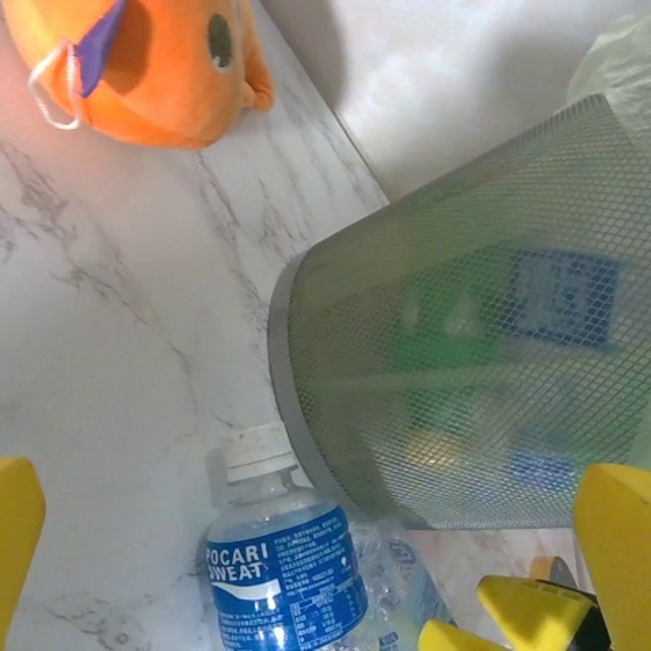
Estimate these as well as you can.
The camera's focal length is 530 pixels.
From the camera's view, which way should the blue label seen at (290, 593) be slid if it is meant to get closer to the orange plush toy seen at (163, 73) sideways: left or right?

left

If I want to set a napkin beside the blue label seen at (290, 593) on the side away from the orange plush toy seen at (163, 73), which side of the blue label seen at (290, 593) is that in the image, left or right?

right

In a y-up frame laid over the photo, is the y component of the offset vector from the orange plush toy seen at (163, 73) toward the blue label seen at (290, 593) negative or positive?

negative

